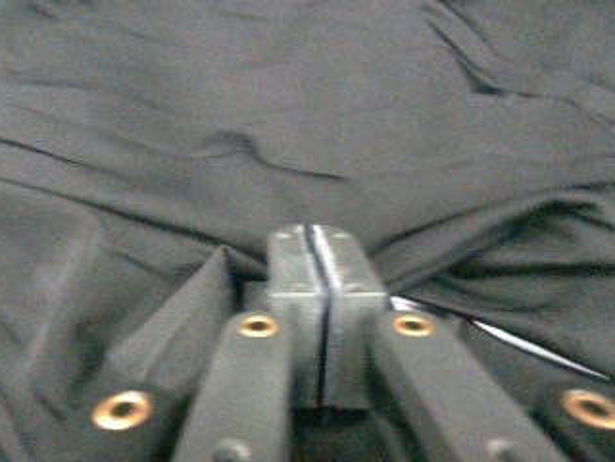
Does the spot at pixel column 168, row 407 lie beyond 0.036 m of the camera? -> yes
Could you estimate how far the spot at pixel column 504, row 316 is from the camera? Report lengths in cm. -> I'd say 14.9 cm.
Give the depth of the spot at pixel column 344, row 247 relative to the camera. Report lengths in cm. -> 10.9 cm from the camera.
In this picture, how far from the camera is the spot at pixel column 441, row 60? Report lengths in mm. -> Roughly 230 mm from the viewpoint.
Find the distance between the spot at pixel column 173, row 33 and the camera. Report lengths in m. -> Roughly 0.222 m from the viewpoint.
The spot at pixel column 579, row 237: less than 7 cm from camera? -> no
